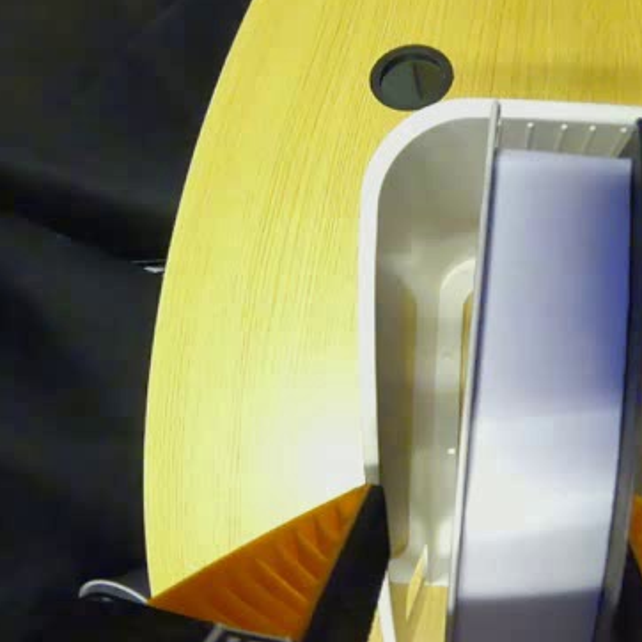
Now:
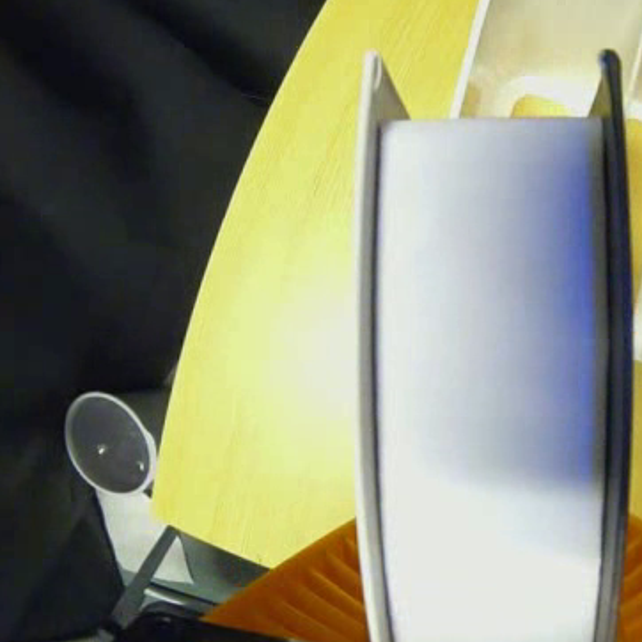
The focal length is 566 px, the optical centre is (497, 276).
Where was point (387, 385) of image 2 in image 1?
moved
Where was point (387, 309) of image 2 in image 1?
moved
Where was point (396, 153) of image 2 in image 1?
moved
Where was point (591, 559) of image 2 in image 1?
moved
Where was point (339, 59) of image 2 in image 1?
[217, 250]
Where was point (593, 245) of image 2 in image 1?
moved
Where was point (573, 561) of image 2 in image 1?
moved
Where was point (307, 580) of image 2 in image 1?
on the gripper
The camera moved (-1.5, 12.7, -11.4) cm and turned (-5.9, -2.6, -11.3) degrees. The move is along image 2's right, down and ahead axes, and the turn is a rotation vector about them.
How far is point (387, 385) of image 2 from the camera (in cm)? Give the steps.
Match in image 1: it moved, so can't triangulate
Estimated depth ≈ 7.9 cm
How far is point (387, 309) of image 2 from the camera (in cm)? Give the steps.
Match in image 1: it moved, so can't triangulate
Estimated depth ≈ 8.0 cm
